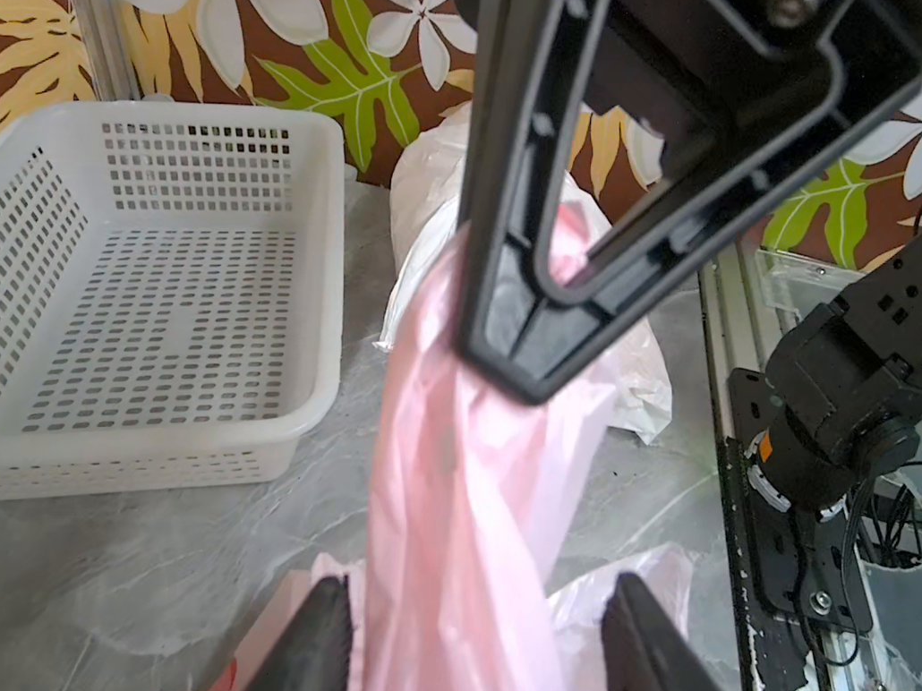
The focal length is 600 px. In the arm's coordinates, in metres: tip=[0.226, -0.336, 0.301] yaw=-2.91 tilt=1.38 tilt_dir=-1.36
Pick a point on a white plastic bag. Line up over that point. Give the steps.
White plastic bag: pixel (434, 158)
Spot straight below the gripper: (475, 611)
Offset right in the image: about -0.018 m
Offset up in the image: about 0.379 m
Image right, in the arm's axes = (cos(yaw), sin(yaw)) = (cos(-2.91), sin(-2.91)) = (-0.973, -0.230)
Image up, in the arm's axes = (-sin(yaw), cos(yaw)) = (0.230, -0.973)
Move = offset right * image right + offset up * image up = -0.018 * (-0.973, -0.230) + 0.379 * (0.230, -0.973) = (0.105, -0.365) m
Target = tip + move = (0.226, -0.336) + (0.105, -0.365) = (0.331, -0.701) m
Distance to move = sqrt(0.105^2 + (-0.365)^2) = 0.380 m
Lined up before the move (within 0.02 m)? 0.380 >= 0.02, so no
